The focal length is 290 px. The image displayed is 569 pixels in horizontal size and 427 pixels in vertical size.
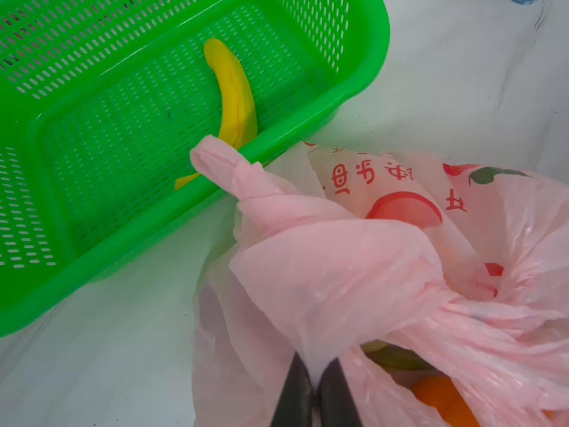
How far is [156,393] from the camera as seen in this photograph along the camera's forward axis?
10.85 inches

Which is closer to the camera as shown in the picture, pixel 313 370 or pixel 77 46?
pixel 313 370

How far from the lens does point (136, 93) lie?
0.338m

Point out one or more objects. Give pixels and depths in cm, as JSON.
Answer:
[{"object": "knot", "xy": [458, 301], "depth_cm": 10.9}, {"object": "banana", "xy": [236, 97], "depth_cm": 27.6}]

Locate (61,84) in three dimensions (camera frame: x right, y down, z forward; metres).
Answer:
(-0.238, -0.131, 0.337)

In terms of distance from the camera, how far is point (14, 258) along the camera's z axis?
271mm

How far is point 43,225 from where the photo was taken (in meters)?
0.308

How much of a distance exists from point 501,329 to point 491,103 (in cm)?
25.0

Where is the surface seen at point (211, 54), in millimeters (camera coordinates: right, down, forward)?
(-72, -151, 296)

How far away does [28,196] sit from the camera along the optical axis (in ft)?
1.029

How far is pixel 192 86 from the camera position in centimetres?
32.7

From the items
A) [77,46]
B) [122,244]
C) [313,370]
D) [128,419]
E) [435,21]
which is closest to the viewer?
[313,370]

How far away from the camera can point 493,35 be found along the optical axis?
281 millimetres

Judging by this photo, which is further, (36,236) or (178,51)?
(178,51)

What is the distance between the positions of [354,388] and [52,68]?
1.301ft

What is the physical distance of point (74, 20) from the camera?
0.983 feet

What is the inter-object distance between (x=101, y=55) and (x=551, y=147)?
47.2 centimetres

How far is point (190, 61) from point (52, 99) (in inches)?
6.05
